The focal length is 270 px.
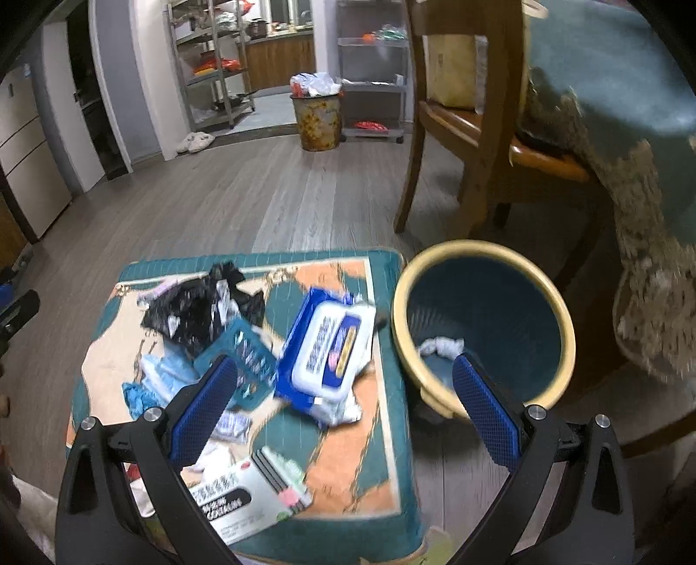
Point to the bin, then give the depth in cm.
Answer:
[482, 326], 44.7 cm

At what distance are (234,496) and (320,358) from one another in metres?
0.169

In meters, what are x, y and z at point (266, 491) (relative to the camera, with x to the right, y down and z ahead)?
(-0.071, 0.189, 0.182)

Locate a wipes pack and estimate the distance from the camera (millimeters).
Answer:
[326, 352], 261 millimeters

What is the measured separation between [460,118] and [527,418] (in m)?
0.452

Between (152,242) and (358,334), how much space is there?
967mm

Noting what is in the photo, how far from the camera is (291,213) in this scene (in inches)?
34.05

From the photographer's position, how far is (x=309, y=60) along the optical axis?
7.203ft

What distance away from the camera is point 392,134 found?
1236 millimetres

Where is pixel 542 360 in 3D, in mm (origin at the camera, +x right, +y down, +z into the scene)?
(281, 108, 295)

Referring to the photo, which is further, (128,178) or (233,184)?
(128,178)

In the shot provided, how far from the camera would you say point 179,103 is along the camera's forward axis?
4.393ft

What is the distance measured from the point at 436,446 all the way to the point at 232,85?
3295mm

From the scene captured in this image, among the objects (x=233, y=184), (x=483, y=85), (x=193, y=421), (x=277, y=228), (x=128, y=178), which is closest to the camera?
(x=193, y=421)

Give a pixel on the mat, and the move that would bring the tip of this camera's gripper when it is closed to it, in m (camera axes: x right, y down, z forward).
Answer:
(391, 347), offset (0.052, 0.036, 0.171)

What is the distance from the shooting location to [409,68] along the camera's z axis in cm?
97.0

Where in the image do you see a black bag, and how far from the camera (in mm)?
[195, 308], 239 mm

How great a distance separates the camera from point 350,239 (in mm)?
771

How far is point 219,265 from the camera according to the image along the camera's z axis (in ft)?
0.947

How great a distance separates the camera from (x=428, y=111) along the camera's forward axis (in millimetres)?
423

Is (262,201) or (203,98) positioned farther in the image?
(203,98)
